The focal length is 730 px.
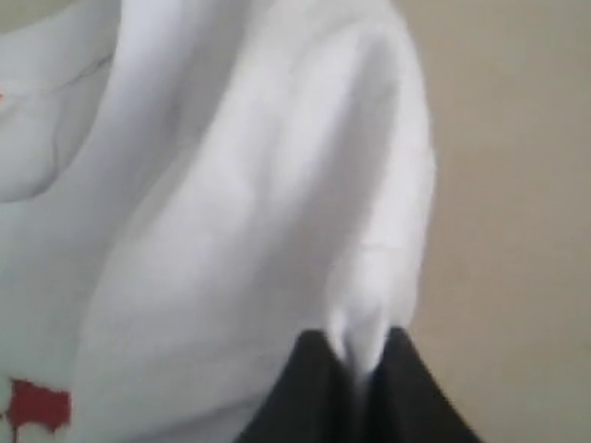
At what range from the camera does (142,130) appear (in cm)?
20.6

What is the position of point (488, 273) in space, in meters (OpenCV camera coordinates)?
(0.039, 0.011, 0.146)

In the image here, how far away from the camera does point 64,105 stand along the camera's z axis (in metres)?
0.243

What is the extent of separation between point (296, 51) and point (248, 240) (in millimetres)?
42

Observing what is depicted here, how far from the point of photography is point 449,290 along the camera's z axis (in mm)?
152

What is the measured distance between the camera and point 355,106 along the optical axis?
0.497ft

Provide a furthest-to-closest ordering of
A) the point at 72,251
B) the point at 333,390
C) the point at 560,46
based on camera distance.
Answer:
1. the point at 72,251
2. the point at 560,46
3. the point at 333,390

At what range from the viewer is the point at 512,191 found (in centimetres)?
14.3

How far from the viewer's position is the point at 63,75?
0.245 m

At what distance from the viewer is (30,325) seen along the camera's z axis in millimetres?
237

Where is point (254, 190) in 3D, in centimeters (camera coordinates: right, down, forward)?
(-0.9, -0.7, 16.0)

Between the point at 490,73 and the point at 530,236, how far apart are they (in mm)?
34

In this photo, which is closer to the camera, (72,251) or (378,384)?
(378,384)

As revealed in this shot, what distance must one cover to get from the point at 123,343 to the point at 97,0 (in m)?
0.122

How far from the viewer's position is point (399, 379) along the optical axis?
0.098 metres

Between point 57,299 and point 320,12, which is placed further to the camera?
point 57,299

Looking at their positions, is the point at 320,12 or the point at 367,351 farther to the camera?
the point at 320,12

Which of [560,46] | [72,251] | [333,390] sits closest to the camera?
[333,390]

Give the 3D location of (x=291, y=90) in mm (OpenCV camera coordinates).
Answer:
(-1, -28, 157)

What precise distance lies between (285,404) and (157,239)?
0.258 ft

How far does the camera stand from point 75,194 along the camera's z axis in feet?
0.724

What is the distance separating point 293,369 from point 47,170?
16.4cm
